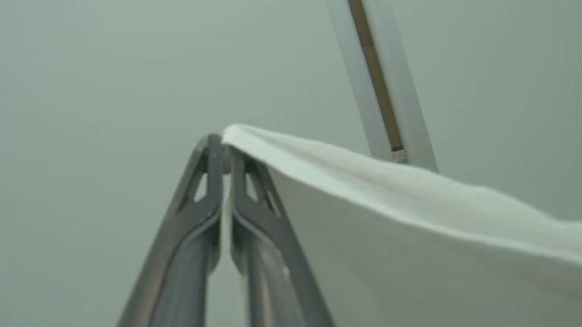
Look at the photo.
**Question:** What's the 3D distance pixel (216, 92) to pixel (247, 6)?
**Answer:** 0.144 meters

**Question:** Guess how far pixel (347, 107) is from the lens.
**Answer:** 0.651 meters

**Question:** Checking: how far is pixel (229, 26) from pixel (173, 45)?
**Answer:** 0.092 meters

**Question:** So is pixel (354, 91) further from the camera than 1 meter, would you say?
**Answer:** No

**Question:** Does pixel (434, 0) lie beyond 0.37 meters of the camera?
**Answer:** Yes

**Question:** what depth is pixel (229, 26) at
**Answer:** 0.635 meters

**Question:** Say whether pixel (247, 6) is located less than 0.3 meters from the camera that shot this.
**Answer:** No

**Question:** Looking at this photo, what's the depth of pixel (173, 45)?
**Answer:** 0.625 meters

